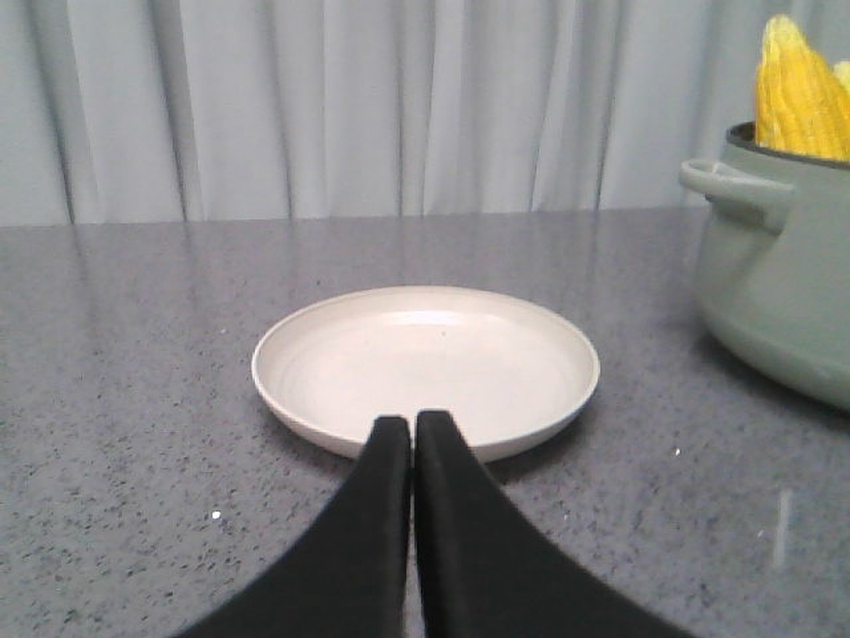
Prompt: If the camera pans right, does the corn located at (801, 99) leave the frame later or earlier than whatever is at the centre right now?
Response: Later.

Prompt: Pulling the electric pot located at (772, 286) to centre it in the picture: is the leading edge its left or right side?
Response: Left.

